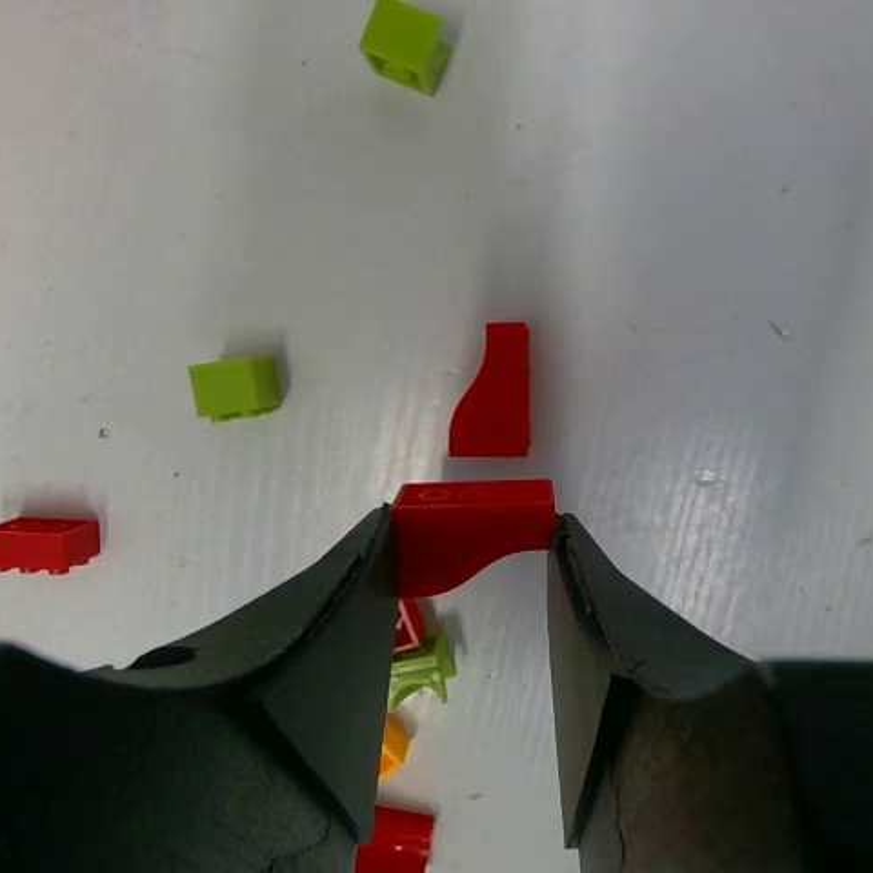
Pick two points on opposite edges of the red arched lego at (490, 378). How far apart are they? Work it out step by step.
True span ~ 3.1 cm
Endpoints: (490, 324), (490, 455)
Span in pixels = 455 - 324 = 131 px
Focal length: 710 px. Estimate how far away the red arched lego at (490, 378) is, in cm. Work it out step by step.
Depth = focal length * true span / span in pixels = 710 * 3.1 / 131 = 16.8 cm
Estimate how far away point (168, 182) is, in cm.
18.2
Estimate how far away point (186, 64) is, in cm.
17.8
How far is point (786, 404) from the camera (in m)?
0.179
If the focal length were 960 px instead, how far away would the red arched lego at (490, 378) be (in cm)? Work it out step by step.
Depth = focal length * true span / span in pixels = 960 * 3.1 / 131 = 22.7 cm
